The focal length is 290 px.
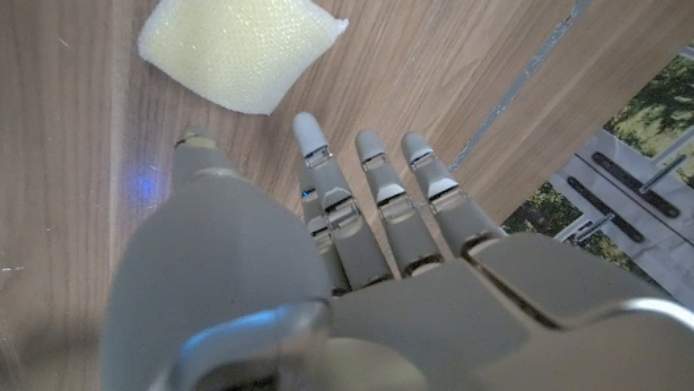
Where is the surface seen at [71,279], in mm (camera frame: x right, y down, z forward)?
(-264, 74, 257)

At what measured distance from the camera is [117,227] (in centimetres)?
24.2

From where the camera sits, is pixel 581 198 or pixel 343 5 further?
pixel 581 198

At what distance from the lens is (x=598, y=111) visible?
45.4 cm

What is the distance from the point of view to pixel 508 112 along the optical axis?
368mm

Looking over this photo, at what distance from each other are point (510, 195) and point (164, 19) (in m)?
0.536

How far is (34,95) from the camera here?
0.163 m

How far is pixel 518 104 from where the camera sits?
0.366 m

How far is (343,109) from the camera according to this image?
0.871 feet

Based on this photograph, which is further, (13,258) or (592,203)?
(592,203)

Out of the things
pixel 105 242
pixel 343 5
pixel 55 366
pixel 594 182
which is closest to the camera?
pixel 343 5

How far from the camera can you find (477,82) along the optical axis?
0.313 m

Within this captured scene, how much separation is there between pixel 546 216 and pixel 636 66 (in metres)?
0.225

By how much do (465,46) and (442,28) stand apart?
0.037 metres

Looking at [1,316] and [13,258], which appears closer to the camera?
[13,258]

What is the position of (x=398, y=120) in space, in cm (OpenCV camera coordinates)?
(5.1, -6.9, 30.1)

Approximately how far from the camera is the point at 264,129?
244 mm

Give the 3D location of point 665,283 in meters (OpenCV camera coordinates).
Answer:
(0.416, 0.107, 0.416)

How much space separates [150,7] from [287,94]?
0.098 m

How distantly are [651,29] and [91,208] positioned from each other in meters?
0.608

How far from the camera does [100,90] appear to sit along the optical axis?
0.176 meters

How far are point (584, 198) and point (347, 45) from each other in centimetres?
47.4

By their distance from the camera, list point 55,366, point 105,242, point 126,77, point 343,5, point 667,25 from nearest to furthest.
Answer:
point 126,77 → point 343,5 → point 105,242 → point 55,366 → point 667,25
